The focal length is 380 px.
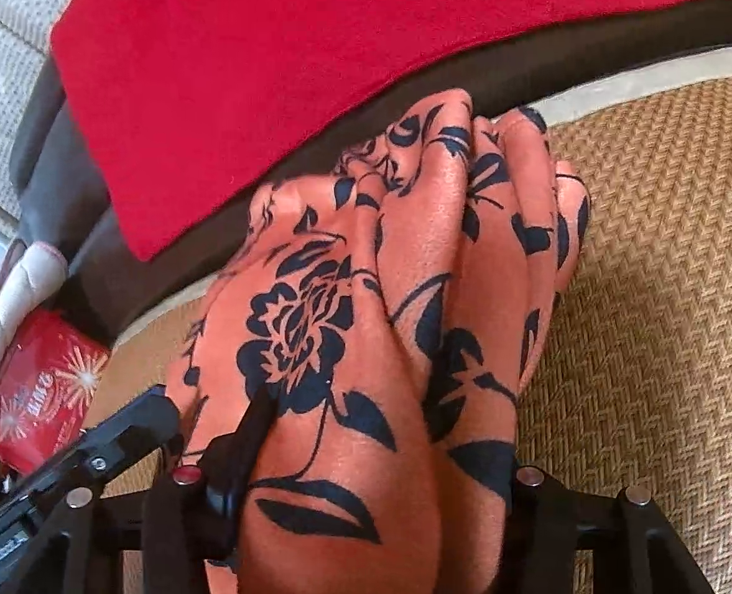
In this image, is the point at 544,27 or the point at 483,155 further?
the point at 544,27

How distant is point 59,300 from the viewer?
1.758ft

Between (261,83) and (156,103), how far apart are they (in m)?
0.168

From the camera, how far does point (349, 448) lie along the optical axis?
7.0 cm

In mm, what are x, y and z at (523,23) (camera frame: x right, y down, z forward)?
(137, -233, 245)

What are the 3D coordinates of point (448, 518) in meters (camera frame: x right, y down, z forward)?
(0.017, 0.044, 0.066)

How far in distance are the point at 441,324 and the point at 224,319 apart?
8.2 cm

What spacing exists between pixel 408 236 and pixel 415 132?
0.150 feet

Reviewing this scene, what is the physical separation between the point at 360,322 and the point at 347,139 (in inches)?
12.43

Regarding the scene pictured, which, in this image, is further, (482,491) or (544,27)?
(544,27)

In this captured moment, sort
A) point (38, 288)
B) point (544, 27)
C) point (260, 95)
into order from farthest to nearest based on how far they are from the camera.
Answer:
point (38, 288) → point (260, 95) → point (544, 27)

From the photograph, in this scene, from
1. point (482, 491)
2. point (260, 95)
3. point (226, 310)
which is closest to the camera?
point (482, 491)

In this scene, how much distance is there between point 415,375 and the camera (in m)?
0.078

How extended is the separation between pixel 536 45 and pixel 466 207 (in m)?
0.286

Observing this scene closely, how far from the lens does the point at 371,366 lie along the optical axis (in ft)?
0.250

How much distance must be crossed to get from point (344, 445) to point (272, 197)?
0.114 meters

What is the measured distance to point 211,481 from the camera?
7.3 centimetres

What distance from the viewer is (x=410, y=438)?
0.228 feet

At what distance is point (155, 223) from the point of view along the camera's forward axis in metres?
0.472

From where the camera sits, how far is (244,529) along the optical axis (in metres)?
0.065

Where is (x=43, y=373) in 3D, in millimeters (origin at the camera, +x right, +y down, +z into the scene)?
(-541, 131, 464)

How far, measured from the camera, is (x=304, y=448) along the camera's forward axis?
7.5 centimetres

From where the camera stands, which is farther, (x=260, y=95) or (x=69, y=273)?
(x=69, y=273)
